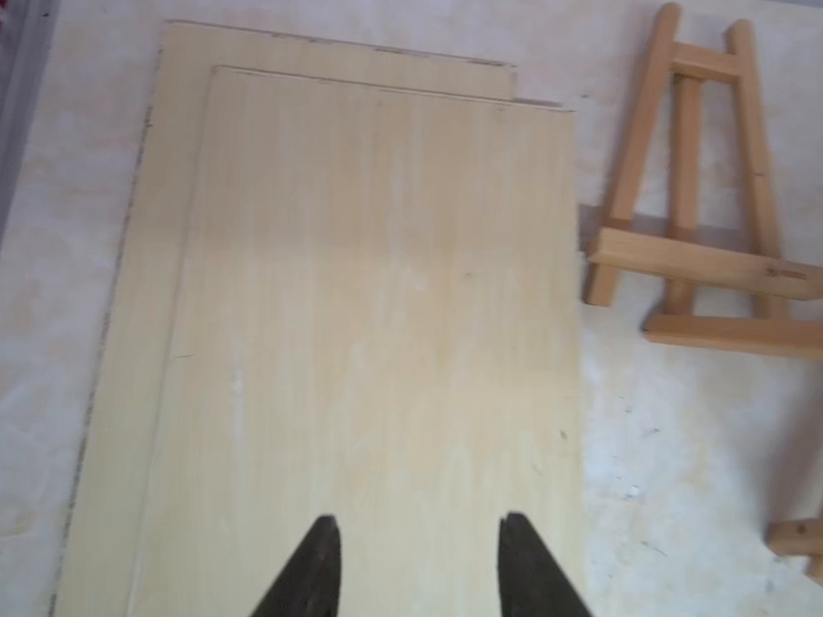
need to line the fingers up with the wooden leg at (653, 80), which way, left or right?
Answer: For the wooden leg at (653, 80), it's right.
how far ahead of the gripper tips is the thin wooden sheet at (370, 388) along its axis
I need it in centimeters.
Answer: About 19.4 centimeters, forward only.
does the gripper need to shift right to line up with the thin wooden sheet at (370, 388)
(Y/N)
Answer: N
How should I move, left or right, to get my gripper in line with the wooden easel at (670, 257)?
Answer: Right, judging by the image.
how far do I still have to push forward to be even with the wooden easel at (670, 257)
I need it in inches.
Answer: 9.6 inches ahead.
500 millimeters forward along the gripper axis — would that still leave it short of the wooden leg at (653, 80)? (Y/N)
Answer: N
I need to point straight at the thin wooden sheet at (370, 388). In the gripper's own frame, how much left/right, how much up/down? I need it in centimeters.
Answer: Move 3.4 centimeters left and 11.2 centimeters down.
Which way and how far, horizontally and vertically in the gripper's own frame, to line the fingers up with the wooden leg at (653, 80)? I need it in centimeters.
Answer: It's 21.0 centimeters right and 8.0 centimeters up.
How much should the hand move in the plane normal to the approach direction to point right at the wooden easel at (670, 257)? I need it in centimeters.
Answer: Move 19.6 centimeters right and 3.4 centimeters down.
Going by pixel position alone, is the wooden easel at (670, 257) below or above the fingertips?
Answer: In the photo, the wooden easel at (670, 257) is above the fingertips.
